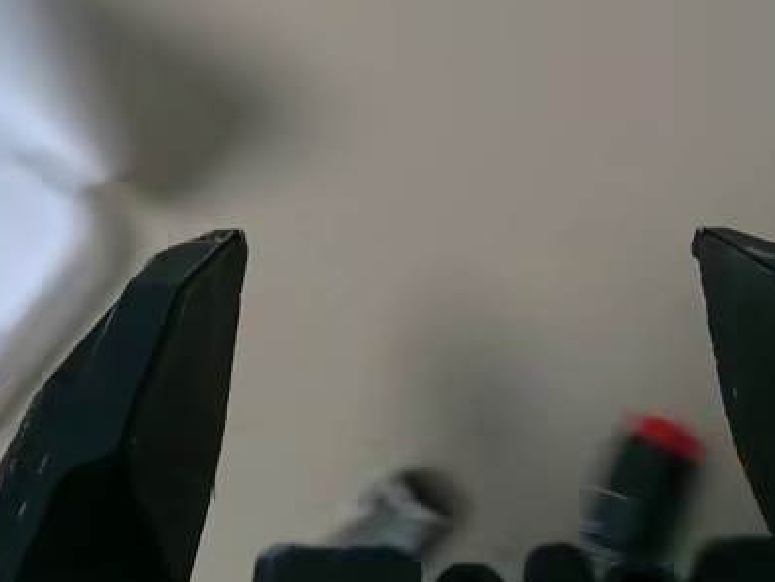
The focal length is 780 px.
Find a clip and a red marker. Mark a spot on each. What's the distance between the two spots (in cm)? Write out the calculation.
Clip: at (392, 513), depth: about 17.7 cm
Red marker: at (639, 474), depth: about 17.1 cm
Gap across the image: about 5.6 cm
Depth gap = 17.7 - 17.1 = 0.6 cm
Total distance = sqrt(gap across the image^2 + depth gap^2) = sqrt(5.6^2 + 0.6^2) = 5.6 cm
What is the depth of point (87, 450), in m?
0.074
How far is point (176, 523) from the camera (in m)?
0.088
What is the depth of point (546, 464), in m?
0.183
